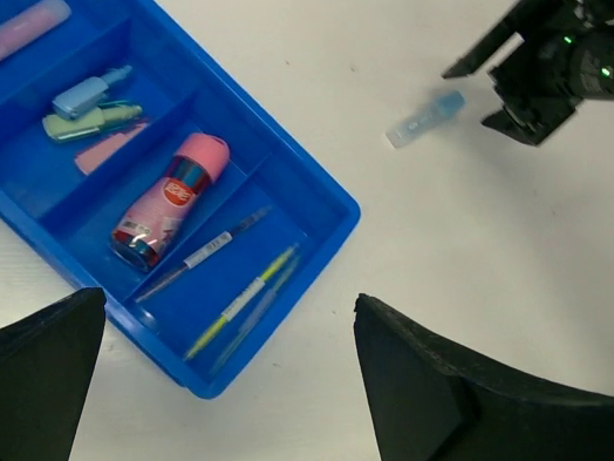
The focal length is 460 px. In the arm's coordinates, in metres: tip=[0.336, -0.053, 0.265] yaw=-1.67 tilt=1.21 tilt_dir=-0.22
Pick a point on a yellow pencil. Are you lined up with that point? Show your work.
Yellow pencil: pixel (245, 299)
Going straight down, the gripper lands at: (154, 348)
Gap right in the picture ≈ 0.084 m
Gap up in the picture ≈ 0.051 m
Picture right, in the arm's axes = (cos(yaw), sin(yaw)) = (cos(-1.67), sin(-1.67)) = (-0.099, -0.995)
Picture up, in the arm's axes = (-sin(yaw), cos(yaw)) = (0.995, -0.099)
Move = gap right × picture right + gap up × picture up = 0.084 × (-0.099, -0.995) + 0.051 × (0.995, -0.099) = (0.042, -0.089) m
Goal = tip + move = (0.336, -0.053) + (0.042, -0.089) = (0.378, -0.142) m
Distance to move = √(0.042² + (-0.089)²) = 0.098 m
Lined up (within 0.02 m)? 0.098 ≥ 0.02, so no
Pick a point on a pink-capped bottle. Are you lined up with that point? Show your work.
Pink-capped bottle: pixel (169, 200)
Going straight down, the gripper lands at: (154, 348)
Gap right in the picture ≈ 0.007 m
Gap up in the picture ≈ 0.118 m
Picture right, in the arm's axes = (cos(yaw), sin(yaw)) = (cos(-1.67), sin(-1.67)) = (-0.099, -0.995)
Picture up, in the arm's axes = (-sin(yaw), cos(yaw)) = (0.995, -0.099)
Move = gap right × picture right + gap up × picture up = 0.007 × (-0.099, -0.995) + 0.118 × (0.995, -0.099) = (0.117, -0.019) m
Goal = tip + move = (0.336, -0.053) + (0.117, -0.019) = (0.453, -0.072) m
Distance to move = √(0.117² + (-0.019)²) = 0.119 m
Lined up (within 0.02 m)? 0.119 ≥ 0.02, so no
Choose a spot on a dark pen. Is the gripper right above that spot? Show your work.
Dark pen: pixel (204, 252)
Going straight down, the gripper lands at: (154, 348)
Gap right in the picture ≈ 0.046 m
Gap up in the picture ≈ 0.088 m
Picture right, in the arm's axes = (cos(yaw), sin(yaw)) = (cos(-1.67), sin(-1.67)) = (-0.099, -0.995)
Picture up, in the arm's axes = (-sin(yaw), cos(yaw)) = (0.995, -0.099)
Move = gap right × picture right + gap up × picture up = 0.046 × (-0.099, -0.995) + 0.088 × (0.995, -0.099) = (0.083, -0.054) m
Goal = tip + move = (0.336, -0.053) + (0.083, -0.054) = (0.419, -0.107) m
Distance to move = √(0.083² + (-0.054)²) = 0.099 m
Lined up (within 0.02 m)? 0.099 ≥ 0.02, so no
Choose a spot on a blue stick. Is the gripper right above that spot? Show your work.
Blue stick: pixel (89, 92)
Going straight down, the gripper lands at: (154, 348)
Gap right in the picture ≈ -0.063 m
Gap up in the picture ≈ 0.213 m
Picture right, in the arm's axes = (cos(yaw), sin(yaw)) = (cos(-1.67), sin(-1.67)) = (-0.099, -0.995)
Picture up, in the arm's axes = (-sin(yaw), cos(yaw)) = (0.995, -0.099)
Move = gap right × picture right + gap up × picture up = -0.063 × (-0.099, -0.995) + 0.213 × (0.995, -0.099) = (0.218, 0.042) m
Goal = tip + move = (0.336, -0.053) + (0.218, 0.042) = (0.554, -0.011) m
Distance to move = √(0.218² + 0.042²) = 0.222 m
Lined up (within 0.02 m)? 0.222 ≥ 0.02, so no
